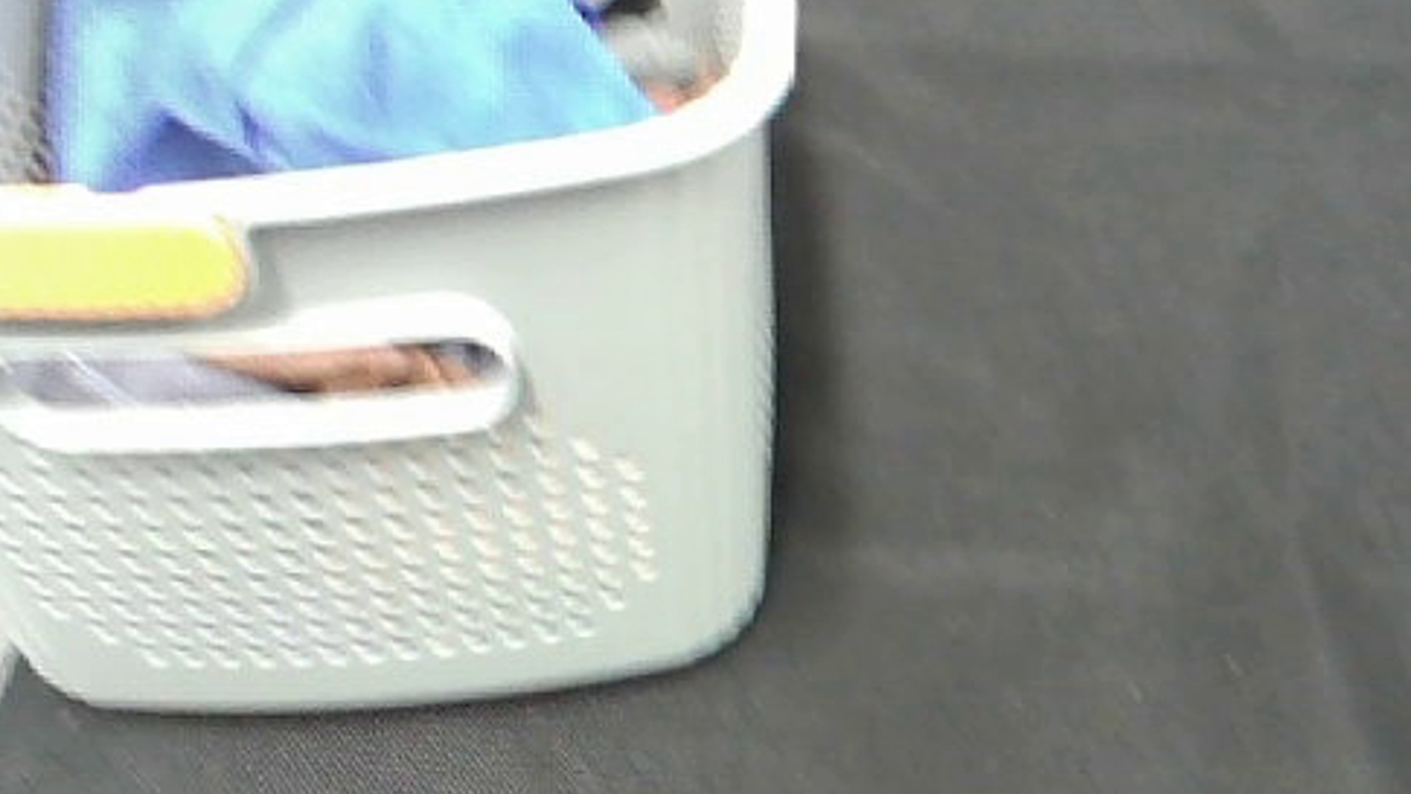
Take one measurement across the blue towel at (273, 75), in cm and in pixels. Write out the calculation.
Real span ≈ 20.1 cm
Edge pixels: (50, 75), (626, 75)
Apparent span = 626 - 50 = 576 px
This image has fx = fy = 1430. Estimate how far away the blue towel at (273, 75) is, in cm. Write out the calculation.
Depth = focal length × real span / apparent span = 1430 × 20.1 / 576 = 49.9 cm
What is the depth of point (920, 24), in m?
0.72
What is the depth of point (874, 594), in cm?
47.6
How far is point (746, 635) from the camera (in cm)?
46.6
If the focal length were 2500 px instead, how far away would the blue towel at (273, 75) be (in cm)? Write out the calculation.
Depth = focal length × real span / apparent span = 2500 × 20.1 / 576 = 87.2 cm
